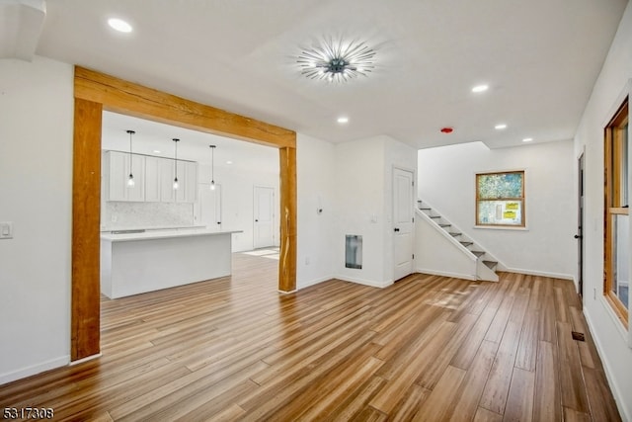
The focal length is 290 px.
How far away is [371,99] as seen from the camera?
3.27m

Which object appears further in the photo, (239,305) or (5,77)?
(239,305)

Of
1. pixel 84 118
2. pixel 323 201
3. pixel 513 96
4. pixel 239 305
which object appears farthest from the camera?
pixel 323 201

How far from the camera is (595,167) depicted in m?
2.84

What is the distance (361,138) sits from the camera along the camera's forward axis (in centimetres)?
518

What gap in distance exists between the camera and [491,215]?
6324 millimetres

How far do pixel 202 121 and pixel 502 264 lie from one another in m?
6.29

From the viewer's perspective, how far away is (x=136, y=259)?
176 inches

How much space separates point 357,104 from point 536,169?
4501 millimetres

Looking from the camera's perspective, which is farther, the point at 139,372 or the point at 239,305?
the point at 239,305

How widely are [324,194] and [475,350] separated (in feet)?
11.0

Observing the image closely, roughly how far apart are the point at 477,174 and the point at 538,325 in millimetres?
3869

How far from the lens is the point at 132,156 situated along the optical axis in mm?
6355

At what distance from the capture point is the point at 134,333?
3.05 meters

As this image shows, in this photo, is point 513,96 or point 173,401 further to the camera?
point 513,96

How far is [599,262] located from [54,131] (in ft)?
16.2

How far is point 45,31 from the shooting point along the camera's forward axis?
2.03 m

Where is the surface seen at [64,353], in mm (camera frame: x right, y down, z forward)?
(-2109, 1193, 2438)

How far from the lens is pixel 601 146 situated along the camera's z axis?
8.48 feet

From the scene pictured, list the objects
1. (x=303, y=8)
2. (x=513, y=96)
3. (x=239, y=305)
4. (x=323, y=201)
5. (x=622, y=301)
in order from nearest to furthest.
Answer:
(x=303, y=8) < (x=622, y=301) < (x=513, y=96) < (x=239, y=305) < (x=323, y=201)

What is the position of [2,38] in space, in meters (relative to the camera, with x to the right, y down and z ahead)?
(-2.08, -1.15, 1.93)

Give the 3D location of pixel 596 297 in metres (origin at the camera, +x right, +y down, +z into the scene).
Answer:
(2.70, 0.84, 2.79)

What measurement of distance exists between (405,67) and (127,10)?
81.9 inches
